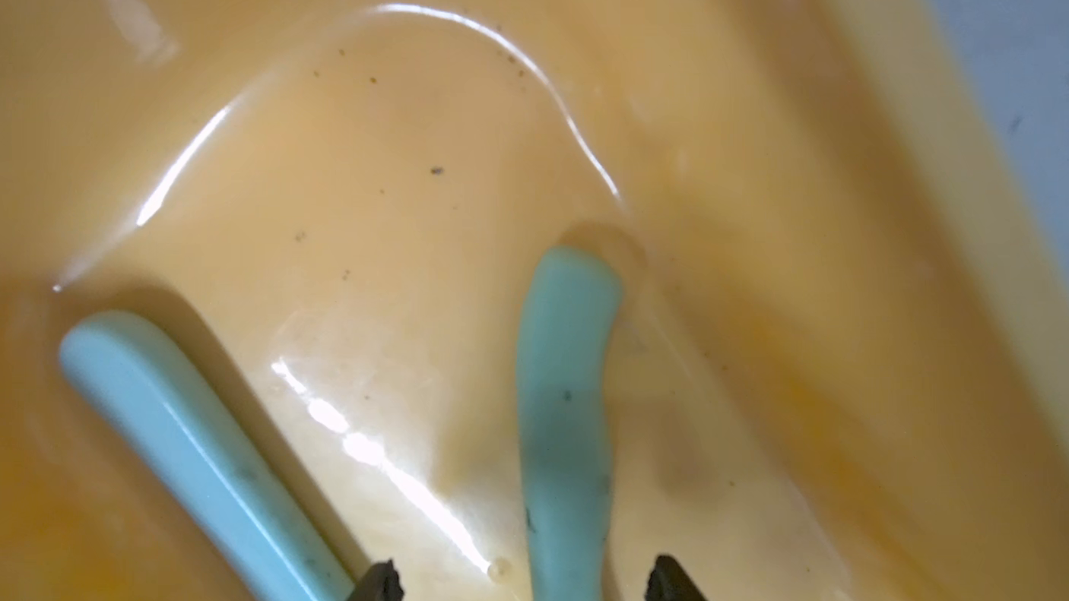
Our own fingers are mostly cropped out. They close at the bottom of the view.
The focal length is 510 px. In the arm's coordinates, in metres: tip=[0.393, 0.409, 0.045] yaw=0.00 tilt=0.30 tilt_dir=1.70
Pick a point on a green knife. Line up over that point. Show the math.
Green knife: at (564, 422)
Where the gripper would land: (522, 534)
Offset right in the picture ≈ 0.008 m
Offset up in the picture ≈ 0.025 m
Picture right, in the arm's axes = (cos(yaw), sin(yaw)) = (cos(0.00), sin(0.00)) = (1.000, 0.000)
Picture up, in the arm's axes = (-sin(yaw), cos(yaw)) = (0.000, 1.000)
Move = offset right × picture right + offset up × picture up = 0.008 × (1.000, 0.000) + 0.025 × (0.000, 1.000) = (0.008, 0.025) m
Target = tip + move = (0.393, 0.409) + (0.008, 0.025) = (0.401, 0.434) m
Length of the move = √(0.008² + 0.025²) = 0.026 m
Lined up before the move (within 0.02 m)? 0.026 ≥ 0.02, so no
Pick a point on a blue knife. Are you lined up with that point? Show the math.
Blue knife: at (205, 438)
Where the gripper would land: (522, 534)
Offset right in the picture ≈ -0.067 m
Offset up in the picture ≈ 0.021 m
Picture right, in the arm's axes = (cos(yaw), sin(yaw)) = (cos(0.00), sin(0.00)) = (1.000, 0.000)
Picture up, in the arm's axes = (-sin(yaw), cos(yaw)) = (0.000, 1.000)
Move = offset right × picture right + offset up × picture up = -0.067 × (1.000, 0.000) + 0.021 × (0.000, 1.000) = (-0.067, 0.021) m
Target = tip + move = (0.393, 0.409) + (-0.067, 0.021) = (0.326, 0.430) m
Length of the move = √((-0.067)² + 0.021²) = 0.070 m
Lined up (within 0.02 m)? 0.070 ≥ 0.02, so no
